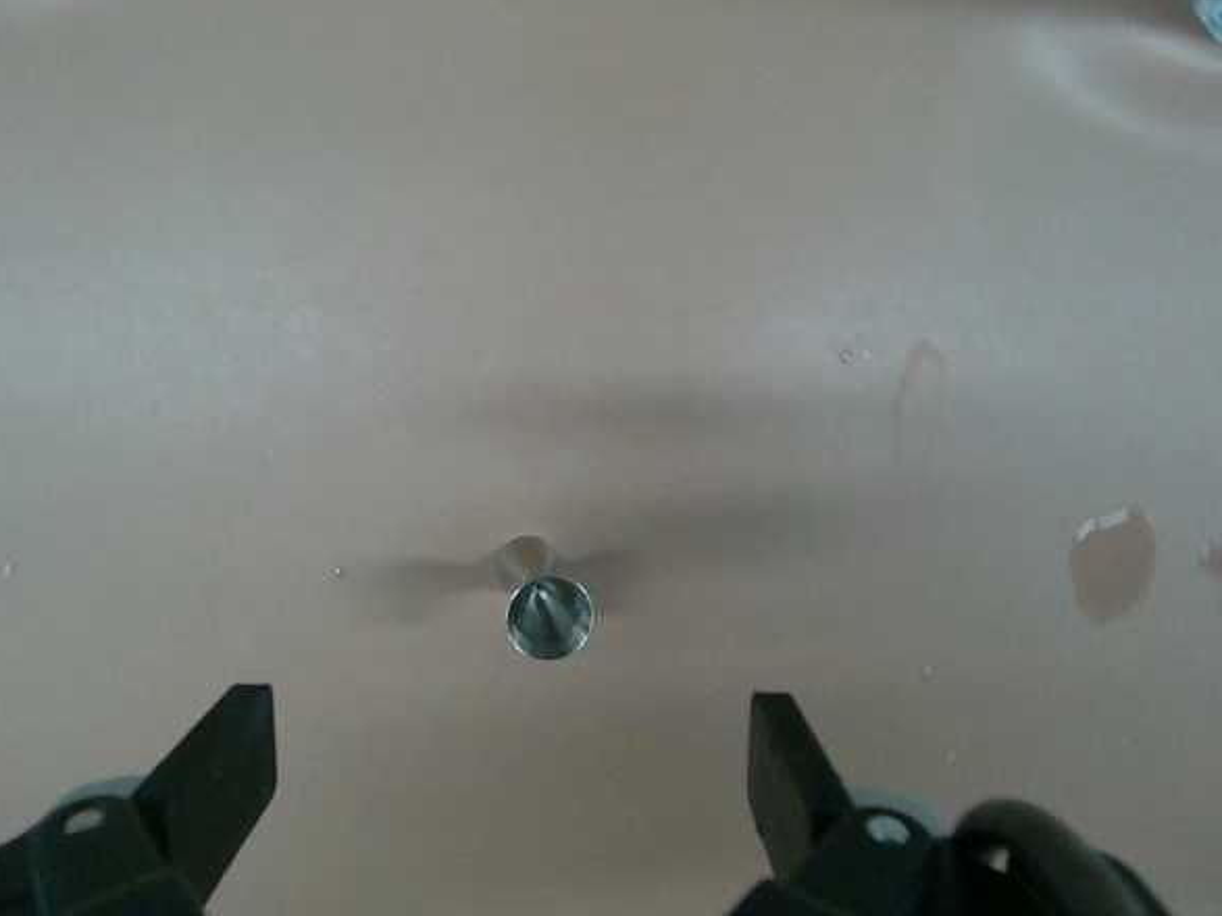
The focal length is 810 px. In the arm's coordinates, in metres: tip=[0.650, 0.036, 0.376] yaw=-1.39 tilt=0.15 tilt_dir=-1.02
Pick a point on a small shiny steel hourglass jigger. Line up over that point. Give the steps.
Small shiny steel hourglass jigger: at (548, 619)
Spot straight below the gripper: (470, 498)
Gap right in the image ≈ 0.040 m
Gap up in the image ≈ -0.055 m
Image right, in the arm's axes = (cos(yaw), sin(yaw)) = (cos(-1.39), sin(-1.39)) = (0.180, -0.984)
Image up, in the arm's axes = (-sin(yaw), cos(yaw)) = (0.984, 0.180)
Move = gap right × image right + gap up × image up = 0.040 × (0.180, -0.984) + (-0.055) × (0.984, 0.180) = (-0.047, -0.049) m
New position = tip + move = (0.650, 0.036) + (-0.047, -0.049) = (0.603, -0.013) m
Length of the move = √((-0.047)² + (-0.049)²) = 0.068 m
Already lined up (within 0.02 m)? 0.068 ≥ 0.02, so no
